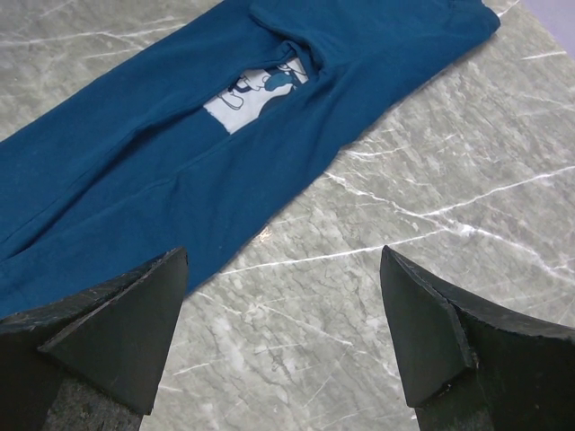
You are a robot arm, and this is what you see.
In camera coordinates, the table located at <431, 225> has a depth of 364mm.
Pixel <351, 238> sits 351mm from the camera.
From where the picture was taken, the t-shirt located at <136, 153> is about 348mm away.
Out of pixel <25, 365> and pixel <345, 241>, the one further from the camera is pixel <345, 241>.
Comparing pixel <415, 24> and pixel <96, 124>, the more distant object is pixel <415, 24>.
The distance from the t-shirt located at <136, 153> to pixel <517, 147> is 416mm.
